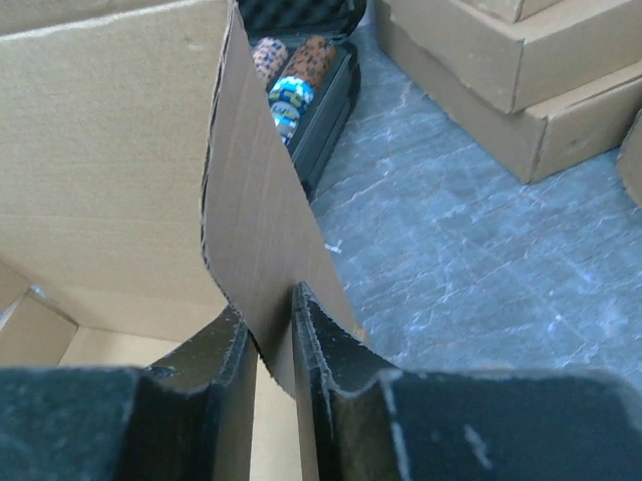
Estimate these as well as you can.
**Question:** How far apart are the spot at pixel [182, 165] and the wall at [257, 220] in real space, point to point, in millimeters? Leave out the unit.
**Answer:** 52

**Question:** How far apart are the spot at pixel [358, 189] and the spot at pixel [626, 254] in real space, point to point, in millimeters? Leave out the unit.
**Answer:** 189

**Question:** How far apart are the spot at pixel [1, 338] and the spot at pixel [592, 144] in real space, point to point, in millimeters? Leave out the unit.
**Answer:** 444

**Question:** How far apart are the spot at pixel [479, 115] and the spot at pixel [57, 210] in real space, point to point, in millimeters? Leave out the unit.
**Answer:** 308

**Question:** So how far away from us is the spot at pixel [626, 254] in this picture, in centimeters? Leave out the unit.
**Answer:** 29.5

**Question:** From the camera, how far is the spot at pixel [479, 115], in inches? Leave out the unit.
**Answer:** 13.9

